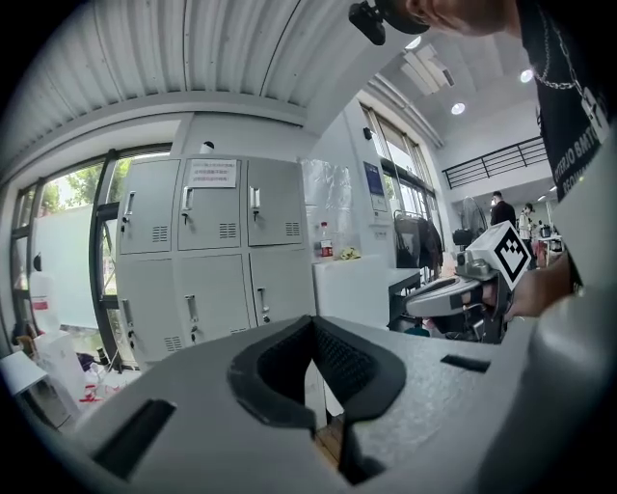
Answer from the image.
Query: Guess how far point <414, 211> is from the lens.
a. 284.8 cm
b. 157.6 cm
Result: a
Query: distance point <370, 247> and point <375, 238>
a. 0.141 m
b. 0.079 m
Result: a
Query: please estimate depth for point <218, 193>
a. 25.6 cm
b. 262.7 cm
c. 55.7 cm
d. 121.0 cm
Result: c
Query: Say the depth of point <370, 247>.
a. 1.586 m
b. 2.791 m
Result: a
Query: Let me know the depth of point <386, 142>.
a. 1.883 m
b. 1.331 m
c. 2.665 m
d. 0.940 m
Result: c
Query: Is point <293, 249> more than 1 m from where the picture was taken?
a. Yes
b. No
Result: b
